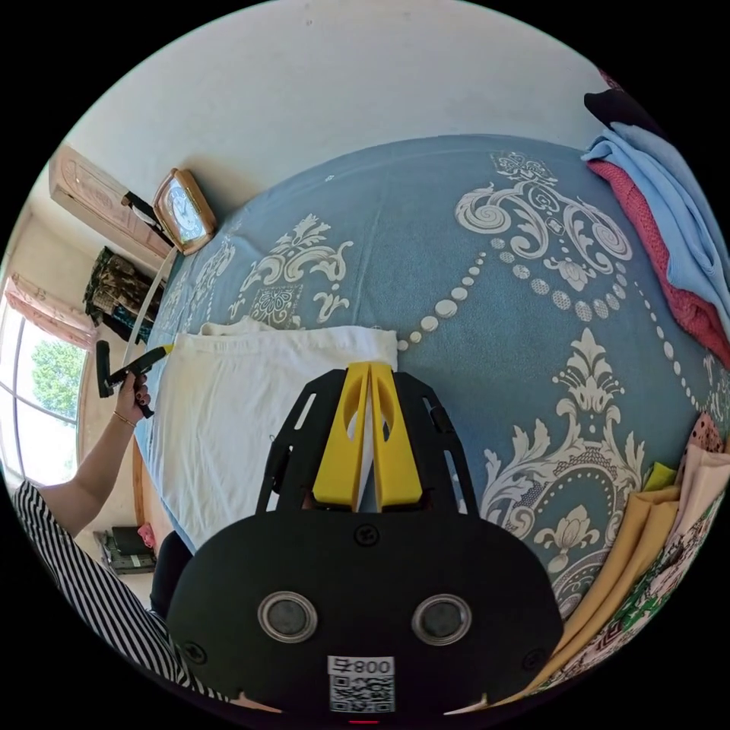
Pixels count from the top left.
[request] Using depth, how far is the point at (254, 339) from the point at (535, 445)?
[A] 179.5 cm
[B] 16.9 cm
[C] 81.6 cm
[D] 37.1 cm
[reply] D
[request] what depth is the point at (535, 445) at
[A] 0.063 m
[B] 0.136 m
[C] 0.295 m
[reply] B
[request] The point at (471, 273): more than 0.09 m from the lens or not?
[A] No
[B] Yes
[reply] B
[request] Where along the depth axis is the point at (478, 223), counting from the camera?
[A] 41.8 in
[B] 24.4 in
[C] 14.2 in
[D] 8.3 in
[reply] D
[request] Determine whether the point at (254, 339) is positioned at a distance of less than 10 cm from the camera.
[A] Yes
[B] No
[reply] B
